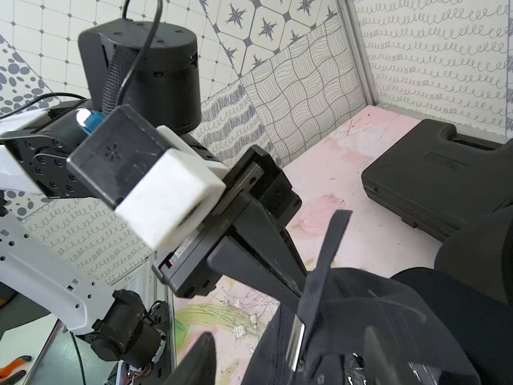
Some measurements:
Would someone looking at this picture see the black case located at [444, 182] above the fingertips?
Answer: Yes.
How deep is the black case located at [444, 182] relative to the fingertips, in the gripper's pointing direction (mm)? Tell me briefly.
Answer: Estimated 325mm.
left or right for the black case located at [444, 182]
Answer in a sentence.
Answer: I'm going with right.
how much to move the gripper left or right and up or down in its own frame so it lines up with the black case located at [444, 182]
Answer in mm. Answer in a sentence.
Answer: It's 244mm to the right and 95mm down in the gripper's frame.
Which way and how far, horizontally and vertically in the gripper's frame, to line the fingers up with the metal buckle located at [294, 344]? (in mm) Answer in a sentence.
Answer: Shift 3mm to the right and 40mm down.
